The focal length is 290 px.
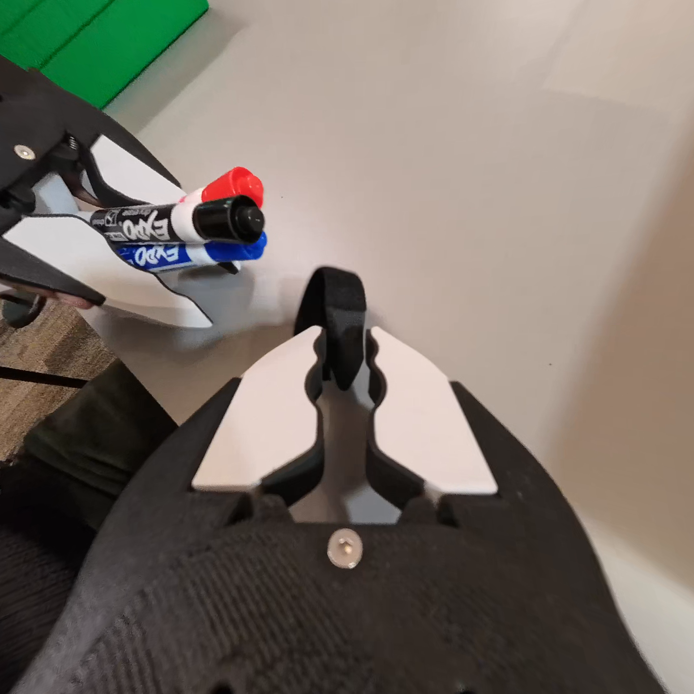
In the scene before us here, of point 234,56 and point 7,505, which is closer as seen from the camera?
point 7,505

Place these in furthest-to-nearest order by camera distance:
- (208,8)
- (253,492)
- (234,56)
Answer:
(208,8)
(234,56)
(253,492)

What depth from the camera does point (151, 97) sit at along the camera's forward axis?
0.315 metres

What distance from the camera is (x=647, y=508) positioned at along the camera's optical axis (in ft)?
0.383

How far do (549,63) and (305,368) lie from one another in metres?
0.265

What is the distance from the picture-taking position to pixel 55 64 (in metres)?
0.287

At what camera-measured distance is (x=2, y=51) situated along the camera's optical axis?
0.262 m

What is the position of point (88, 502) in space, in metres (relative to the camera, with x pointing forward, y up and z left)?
(0.244, -0.130, 0.217)

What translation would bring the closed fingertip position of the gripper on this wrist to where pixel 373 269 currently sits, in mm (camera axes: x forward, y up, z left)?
(36, 42, -17)

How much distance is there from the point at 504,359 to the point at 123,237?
0.651 ft

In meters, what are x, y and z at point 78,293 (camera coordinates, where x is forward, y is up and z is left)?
(0.137, 0.025, 0.126)

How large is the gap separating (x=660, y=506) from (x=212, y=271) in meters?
0.273

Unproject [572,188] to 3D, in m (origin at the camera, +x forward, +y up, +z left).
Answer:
(0.165, 0.090, -0.128)

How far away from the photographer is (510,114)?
0.191 metres

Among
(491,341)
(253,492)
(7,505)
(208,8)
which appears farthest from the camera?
(208,8)

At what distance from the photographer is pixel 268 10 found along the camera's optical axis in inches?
12.12

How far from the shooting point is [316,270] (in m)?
0.150

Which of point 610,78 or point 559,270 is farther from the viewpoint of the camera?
point 610,78

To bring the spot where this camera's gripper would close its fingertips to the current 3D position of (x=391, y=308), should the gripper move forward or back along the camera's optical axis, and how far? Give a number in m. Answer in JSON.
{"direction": "forward", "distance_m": 0.026}

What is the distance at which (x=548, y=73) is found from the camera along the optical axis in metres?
0.193

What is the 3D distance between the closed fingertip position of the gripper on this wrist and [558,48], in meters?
0.247

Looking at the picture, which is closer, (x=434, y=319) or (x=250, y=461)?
(x=250, y=461)

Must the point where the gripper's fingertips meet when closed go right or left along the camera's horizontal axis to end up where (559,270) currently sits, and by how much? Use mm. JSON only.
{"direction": "right", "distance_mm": 112}

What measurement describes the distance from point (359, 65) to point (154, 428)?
1.233 ft

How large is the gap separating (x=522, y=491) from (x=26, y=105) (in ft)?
0.779

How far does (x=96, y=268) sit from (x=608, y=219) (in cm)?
26.3

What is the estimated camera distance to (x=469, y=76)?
0.209 meters
